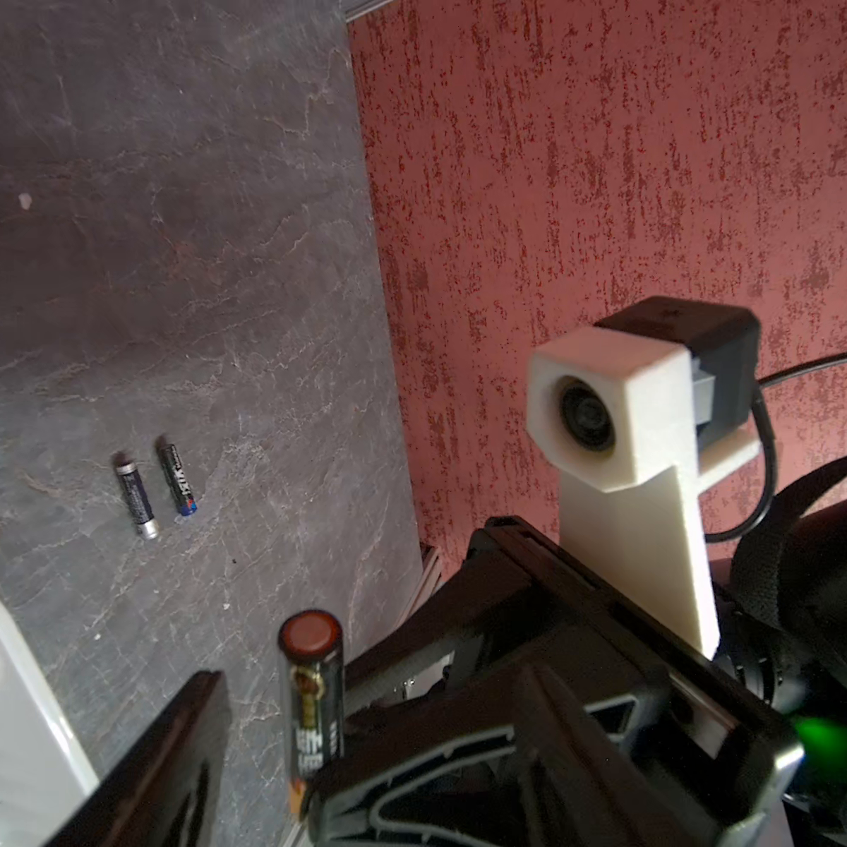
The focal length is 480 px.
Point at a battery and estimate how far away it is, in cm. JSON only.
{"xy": [312, 630], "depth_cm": 10.0}
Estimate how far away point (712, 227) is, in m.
0.535
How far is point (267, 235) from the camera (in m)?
0.402
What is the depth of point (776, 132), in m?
0.494
